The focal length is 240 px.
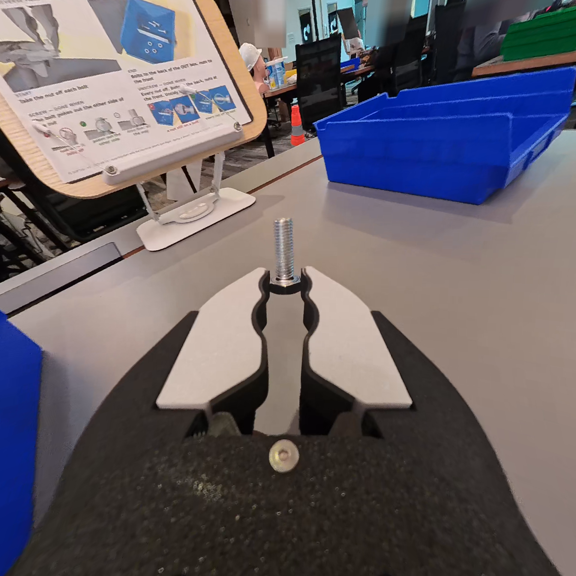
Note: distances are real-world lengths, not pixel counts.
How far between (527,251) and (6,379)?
48.8cm

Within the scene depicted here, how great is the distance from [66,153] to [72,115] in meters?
0.05

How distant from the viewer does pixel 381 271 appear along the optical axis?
260 millimetres

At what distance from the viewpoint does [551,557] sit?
105 millimetres

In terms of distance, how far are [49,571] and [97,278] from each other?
45.2 centimetres

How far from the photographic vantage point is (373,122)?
1.105ft

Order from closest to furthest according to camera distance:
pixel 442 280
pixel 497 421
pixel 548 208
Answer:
1. pixel 497 421
2. pixel 442 280
3. pixel 548 208

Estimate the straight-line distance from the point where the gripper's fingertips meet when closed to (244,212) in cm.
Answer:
35.2

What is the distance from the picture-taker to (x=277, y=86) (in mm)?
2482

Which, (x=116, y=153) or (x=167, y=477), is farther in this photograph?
(x=116, y=153)

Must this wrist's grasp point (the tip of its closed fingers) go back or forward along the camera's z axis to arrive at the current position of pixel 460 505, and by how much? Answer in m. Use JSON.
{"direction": "back", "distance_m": 0.101}

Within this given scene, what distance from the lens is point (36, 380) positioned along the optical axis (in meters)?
0.24

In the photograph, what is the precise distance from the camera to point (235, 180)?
0.62 meters

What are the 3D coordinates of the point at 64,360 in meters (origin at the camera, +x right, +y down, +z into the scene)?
(-0.247, 0.080, 0.266)

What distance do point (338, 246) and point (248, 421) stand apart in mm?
225

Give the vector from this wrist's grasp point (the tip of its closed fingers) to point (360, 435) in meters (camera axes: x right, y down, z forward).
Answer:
(0.018, 0.044, -0.086)

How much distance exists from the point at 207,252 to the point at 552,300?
0.39 m

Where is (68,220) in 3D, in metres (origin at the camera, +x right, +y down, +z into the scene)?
(-1.255, -0.386, 1.380)

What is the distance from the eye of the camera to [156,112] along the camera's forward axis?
0.34 metres

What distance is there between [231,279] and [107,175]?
20.5cm

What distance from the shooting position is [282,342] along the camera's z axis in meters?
0.22

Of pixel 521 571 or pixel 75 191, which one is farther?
pixel 75 191

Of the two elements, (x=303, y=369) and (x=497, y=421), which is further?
(x=497, y=421)

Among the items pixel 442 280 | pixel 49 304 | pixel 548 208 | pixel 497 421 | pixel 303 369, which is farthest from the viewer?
pixel 49 304

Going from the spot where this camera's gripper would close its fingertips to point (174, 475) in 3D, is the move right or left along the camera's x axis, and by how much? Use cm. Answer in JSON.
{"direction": "left", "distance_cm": 2.1}

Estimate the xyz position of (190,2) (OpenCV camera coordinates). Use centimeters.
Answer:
(-14.6, -42.5, 36.0)

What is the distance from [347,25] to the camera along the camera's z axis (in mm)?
3056
